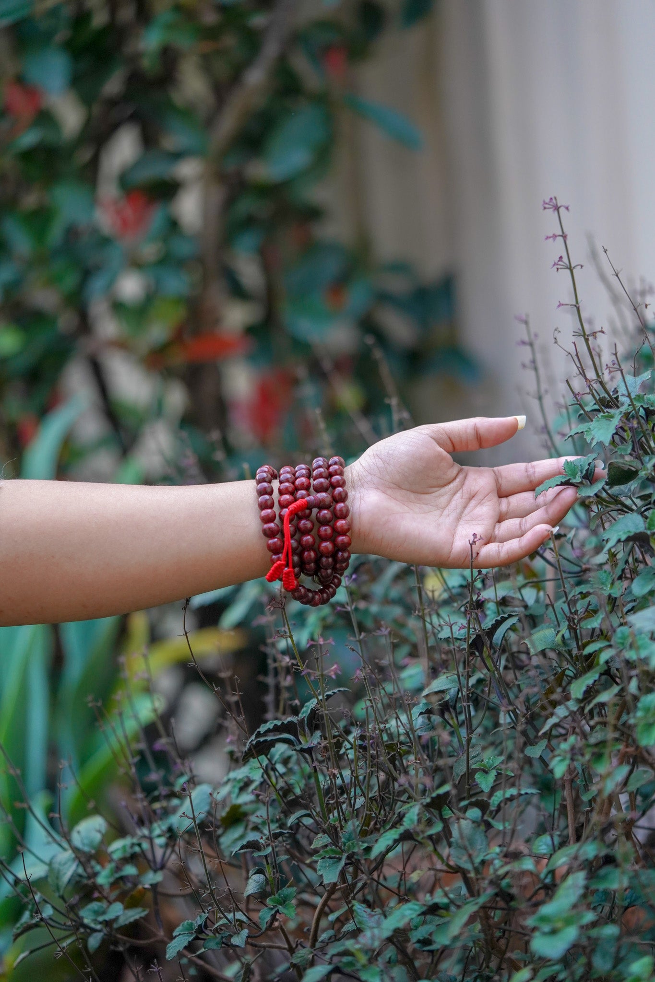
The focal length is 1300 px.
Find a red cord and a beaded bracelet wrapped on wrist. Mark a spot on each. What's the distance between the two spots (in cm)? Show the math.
Red cord: at (287, 551), depth ≈ 83.2 cm
Beaded bracelet wrapped on wrist: at (303, 521), depth ≈ 84.4 cm
Gap in the image plane ≈ 2.1 cm
Depth gap = 84.4 − 83.2 = 1.2 cm
Straight-line distance = √(gap in the image plane² + depth gap²) = √(2.1² + 1.2²) = 2.4 cm
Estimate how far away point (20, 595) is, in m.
0.836
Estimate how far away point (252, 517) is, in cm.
85.9
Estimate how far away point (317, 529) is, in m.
0.853
